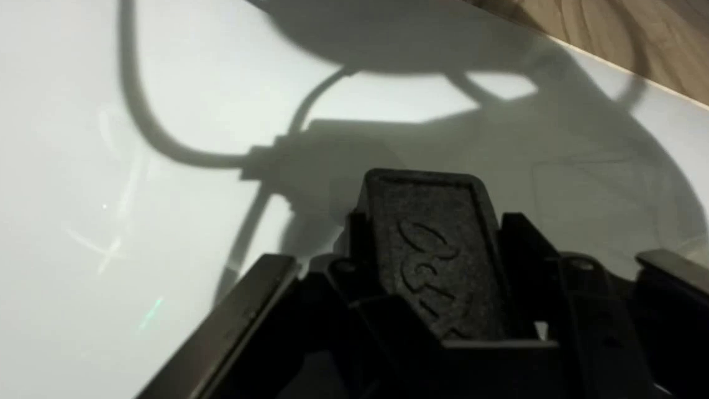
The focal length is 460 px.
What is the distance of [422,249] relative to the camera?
15.2 cm

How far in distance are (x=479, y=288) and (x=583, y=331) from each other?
0.05 m

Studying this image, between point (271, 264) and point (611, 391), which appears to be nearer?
point (611, 391)

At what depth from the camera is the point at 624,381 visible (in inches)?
3.01

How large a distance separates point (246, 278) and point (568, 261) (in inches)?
3.47

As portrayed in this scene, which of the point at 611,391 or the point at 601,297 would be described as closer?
the point at 611,391

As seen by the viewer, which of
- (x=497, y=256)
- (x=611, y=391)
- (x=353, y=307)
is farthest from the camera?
(x=497, y=256)

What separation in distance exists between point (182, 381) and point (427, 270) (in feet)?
0.28

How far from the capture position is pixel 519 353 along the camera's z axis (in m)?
0.10

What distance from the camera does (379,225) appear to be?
154 millimetres

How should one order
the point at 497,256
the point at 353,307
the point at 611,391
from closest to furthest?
the point at 611,391 → the point at 353,307 → the point at 497,256

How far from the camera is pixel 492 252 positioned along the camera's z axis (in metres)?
0.15

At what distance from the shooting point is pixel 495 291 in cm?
14.5

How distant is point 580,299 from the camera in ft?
0.34

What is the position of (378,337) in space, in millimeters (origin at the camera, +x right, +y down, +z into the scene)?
(5, 27, 89)

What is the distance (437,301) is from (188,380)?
0.08m

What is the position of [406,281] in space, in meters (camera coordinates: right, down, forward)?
(0.016, 0.026, 0.144)

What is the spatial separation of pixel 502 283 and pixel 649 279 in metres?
0.04

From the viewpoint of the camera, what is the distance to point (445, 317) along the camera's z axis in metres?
0.14

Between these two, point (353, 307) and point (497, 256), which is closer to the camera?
point (353, 307)

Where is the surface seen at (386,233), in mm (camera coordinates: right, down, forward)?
(11, 12, 153)

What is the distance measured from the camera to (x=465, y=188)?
17.0 centimetres

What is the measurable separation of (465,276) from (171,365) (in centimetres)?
9.3
